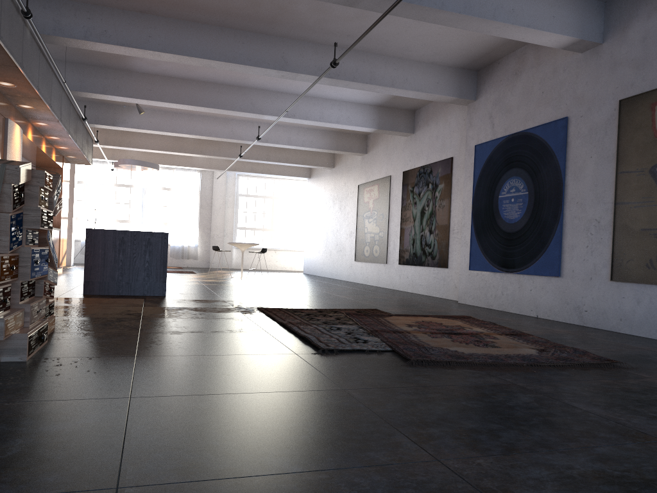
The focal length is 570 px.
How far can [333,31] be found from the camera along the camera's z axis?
821cm

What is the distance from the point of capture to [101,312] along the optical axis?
619 centimetres

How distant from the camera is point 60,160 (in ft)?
41.7

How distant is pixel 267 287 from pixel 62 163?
5.78 meters

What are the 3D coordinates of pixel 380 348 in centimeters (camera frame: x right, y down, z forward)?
(22, 71, 448)

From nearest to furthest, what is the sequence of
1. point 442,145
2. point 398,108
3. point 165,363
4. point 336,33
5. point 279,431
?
point 279,431, point 165,363, point 336,33, point 442,145, point 398,108

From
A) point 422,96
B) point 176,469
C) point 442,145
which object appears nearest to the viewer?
point 176,469

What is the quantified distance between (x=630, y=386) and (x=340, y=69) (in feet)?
22.2

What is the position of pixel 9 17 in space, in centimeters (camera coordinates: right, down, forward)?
(-361, -254, 598)

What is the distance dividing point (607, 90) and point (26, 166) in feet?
20.4

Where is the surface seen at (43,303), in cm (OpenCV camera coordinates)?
(-232, 34, 426)

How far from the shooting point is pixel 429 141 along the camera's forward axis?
1174 cm

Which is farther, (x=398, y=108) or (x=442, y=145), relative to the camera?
(x=398, y=108)

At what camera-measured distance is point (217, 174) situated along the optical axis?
870 inches

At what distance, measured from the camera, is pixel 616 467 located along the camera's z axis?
2.11m

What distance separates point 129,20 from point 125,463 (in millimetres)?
7471

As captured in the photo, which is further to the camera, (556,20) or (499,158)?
(499,158)

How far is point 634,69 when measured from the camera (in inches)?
255

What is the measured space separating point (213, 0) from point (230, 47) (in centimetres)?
93

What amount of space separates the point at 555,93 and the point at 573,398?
18.7 ft

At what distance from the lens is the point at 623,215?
652cm

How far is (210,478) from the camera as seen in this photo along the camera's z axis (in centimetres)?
184

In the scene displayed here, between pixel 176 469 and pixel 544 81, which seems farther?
pixel 544 81
